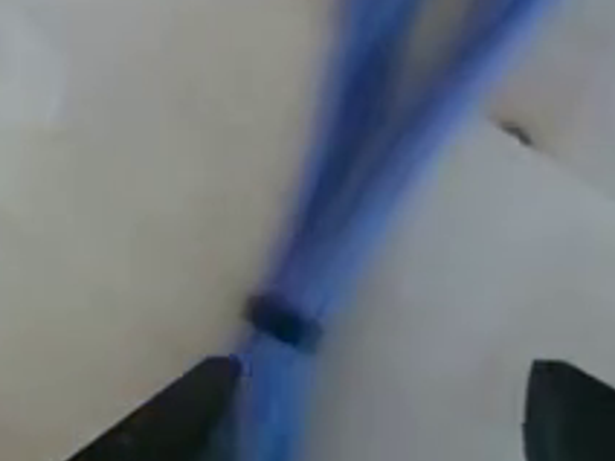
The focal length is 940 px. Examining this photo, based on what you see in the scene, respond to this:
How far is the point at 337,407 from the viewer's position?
16.8 centimetres

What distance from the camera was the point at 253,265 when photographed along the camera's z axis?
0.559ft

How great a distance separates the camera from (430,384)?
0.170 metres

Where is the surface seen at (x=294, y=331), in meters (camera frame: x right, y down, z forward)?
(-0.002, 0.018, 0.165)

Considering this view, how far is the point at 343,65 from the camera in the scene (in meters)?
0.170

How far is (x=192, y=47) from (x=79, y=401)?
67 mm

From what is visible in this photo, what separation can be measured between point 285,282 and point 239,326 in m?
0.012

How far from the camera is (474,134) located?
0.174 meters

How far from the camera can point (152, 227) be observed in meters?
0.170

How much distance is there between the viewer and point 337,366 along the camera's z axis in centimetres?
16.9

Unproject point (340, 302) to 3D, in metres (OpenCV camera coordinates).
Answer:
(0.006, 0.013, 0.169)

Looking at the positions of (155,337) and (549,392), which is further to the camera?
(155,337)

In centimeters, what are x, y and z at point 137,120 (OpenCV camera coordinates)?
(-3.1, -2.0, 17.1)

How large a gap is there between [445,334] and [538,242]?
0.079 feet

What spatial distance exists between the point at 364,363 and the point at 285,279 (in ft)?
0.068

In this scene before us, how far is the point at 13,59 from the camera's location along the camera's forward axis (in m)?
0.171

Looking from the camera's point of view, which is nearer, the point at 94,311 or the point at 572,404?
the point at 572,404

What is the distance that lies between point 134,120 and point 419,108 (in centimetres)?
5.1

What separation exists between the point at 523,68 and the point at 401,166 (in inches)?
1.21

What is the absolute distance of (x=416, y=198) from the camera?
17.2cm
